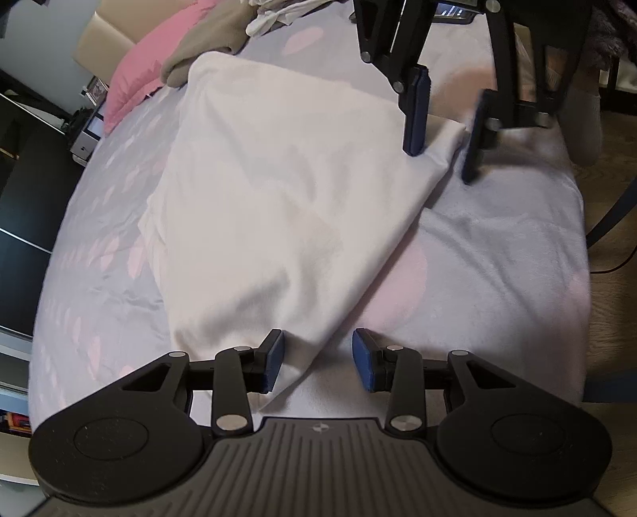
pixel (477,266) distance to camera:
0.132 metres
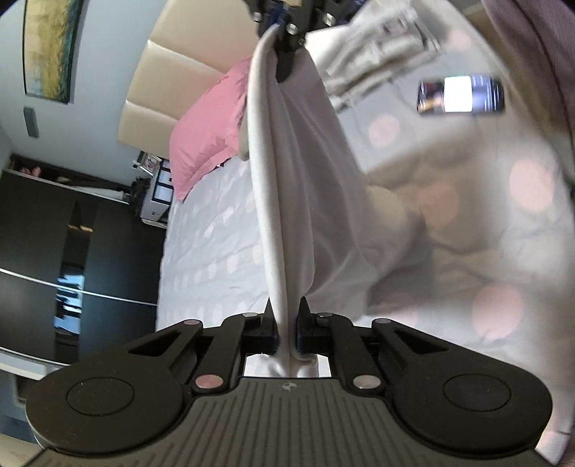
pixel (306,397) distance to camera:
0.056 metres
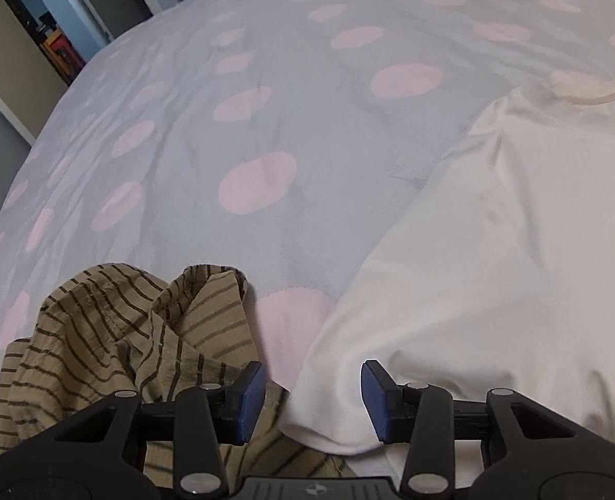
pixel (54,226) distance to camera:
0.437 metres
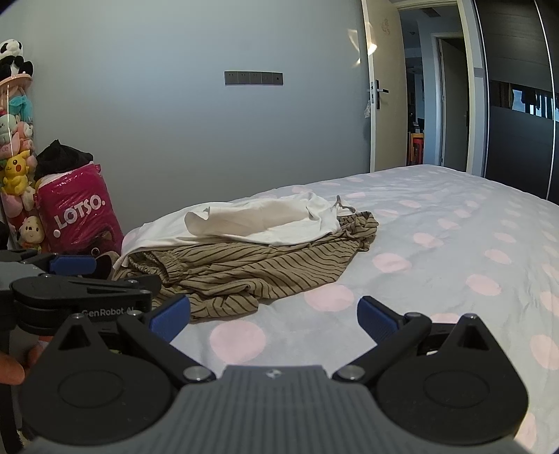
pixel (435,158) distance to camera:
2.987 metres
